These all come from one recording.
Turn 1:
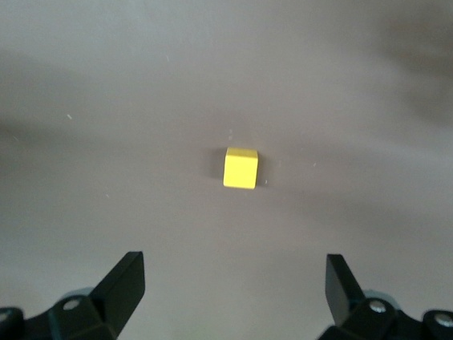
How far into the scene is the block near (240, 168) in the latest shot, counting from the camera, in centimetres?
47.2 centimeters.

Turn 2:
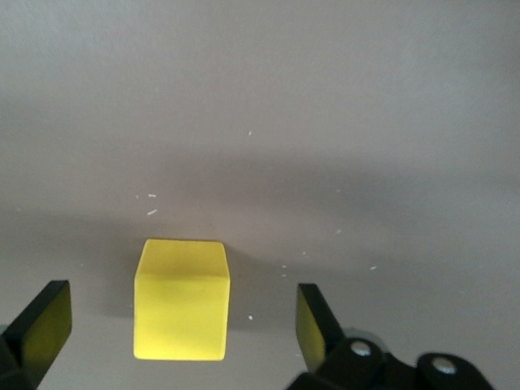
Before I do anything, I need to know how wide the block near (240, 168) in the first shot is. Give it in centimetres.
5.2 centimeters.

